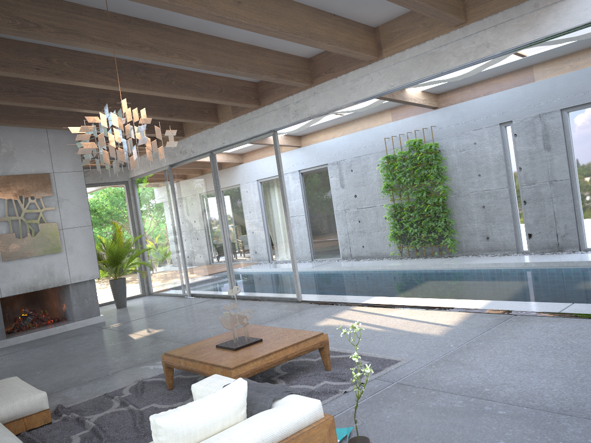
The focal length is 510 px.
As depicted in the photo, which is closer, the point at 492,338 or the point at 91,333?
the point at 492,338

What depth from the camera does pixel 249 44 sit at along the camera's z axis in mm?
6419

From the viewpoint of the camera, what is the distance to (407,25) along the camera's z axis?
5.91 m

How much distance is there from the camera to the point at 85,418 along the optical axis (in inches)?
163

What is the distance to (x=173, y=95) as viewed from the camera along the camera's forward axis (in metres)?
7.02

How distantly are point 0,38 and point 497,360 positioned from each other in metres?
5.97

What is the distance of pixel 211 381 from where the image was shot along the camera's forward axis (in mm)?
3041

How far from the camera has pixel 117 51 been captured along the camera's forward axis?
17.4ft

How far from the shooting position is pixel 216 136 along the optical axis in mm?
9020

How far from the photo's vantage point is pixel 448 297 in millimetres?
7110

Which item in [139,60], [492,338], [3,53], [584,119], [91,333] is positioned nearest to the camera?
[492,338]

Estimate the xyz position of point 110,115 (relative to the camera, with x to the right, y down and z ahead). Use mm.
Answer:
(-1398, -805, 3868)

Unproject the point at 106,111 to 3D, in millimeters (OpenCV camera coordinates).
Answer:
(-1435, -839, 3886)

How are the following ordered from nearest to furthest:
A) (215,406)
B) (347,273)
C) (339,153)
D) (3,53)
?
(215,406)
(3,53)
(347,273)
(339,153)

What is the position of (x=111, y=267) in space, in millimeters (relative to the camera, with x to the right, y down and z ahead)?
(-3752, 934, 10414)

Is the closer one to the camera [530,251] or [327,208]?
[530,251]

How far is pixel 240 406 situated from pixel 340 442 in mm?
963

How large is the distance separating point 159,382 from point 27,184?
5095mm

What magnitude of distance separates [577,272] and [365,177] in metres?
5.57

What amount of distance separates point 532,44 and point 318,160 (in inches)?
328

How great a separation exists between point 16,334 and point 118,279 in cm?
231

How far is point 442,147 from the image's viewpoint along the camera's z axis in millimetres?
10543

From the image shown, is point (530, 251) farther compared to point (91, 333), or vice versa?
point (530, 251)
